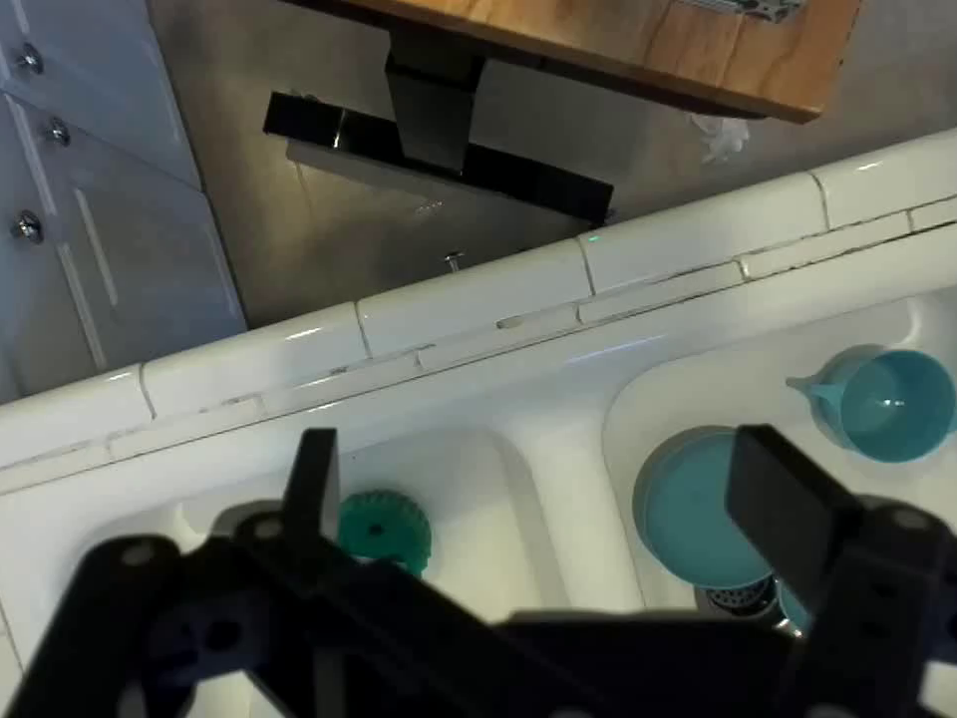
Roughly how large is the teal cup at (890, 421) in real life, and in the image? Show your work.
Actual span ≈ 10.9 cm
Opposite edges: (853, 348), (911, 461)
Span in the image = √((911 − 853)² + (461 − 348)²) = 127 px
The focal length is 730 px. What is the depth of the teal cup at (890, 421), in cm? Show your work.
Distance from the camera = focal length × actual span / span in the image = 730 × 10.9 / 127 = 62.7 cm
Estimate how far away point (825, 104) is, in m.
0.550
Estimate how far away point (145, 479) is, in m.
0.514
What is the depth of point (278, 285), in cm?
139.8
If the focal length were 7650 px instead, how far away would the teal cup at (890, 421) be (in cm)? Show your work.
Distance from the camera = focal length × actual span / span in the image = 7650 × 10.9 / 127 = 656.6 cm
